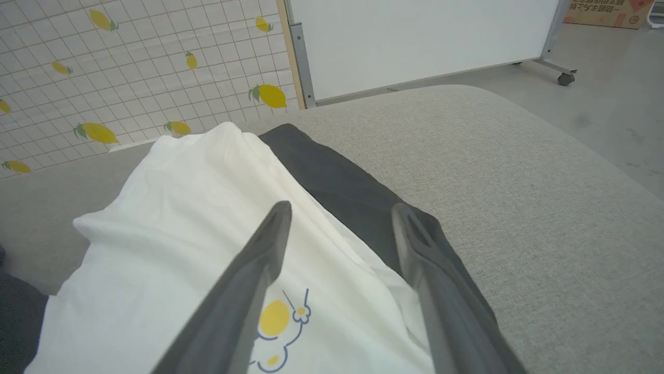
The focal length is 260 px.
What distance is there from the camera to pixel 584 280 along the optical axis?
0.609 ft

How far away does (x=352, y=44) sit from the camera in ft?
3.278

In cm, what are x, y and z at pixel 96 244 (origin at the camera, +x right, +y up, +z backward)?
(-22.3, -5.4, -23.4)

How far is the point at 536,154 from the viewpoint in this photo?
0.290 meters

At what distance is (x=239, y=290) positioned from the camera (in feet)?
0.211

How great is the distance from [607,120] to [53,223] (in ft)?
5.017

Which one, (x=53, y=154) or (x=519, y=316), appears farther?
(x=53, y=154)

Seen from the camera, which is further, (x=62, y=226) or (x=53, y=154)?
(x=53, y=154)

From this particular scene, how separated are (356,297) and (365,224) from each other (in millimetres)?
65

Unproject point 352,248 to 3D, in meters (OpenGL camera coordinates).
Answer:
(0.017, -0.048, -0.203)

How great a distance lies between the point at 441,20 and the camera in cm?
100.9

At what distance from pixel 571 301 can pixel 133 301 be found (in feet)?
1.071

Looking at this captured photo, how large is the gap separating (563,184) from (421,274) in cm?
27.6

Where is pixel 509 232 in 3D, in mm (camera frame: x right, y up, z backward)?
(154, -39, -218)

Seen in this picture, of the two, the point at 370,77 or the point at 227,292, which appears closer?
the point at 227,292

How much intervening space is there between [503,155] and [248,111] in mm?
821

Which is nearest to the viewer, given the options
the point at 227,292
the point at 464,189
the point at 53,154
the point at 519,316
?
the point at 227,292

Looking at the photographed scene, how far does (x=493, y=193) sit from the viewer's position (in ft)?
0.819

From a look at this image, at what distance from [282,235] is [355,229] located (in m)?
0.136

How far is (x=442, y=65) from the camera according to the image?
113.7cm

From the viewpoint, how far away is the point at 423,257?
0.079 meters

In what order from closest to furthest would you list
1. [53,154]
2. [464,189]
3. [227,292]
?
1. [227,292]
2. [464,189]
3. [53,154]

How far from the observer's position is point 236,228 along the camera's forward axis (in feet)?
0.757
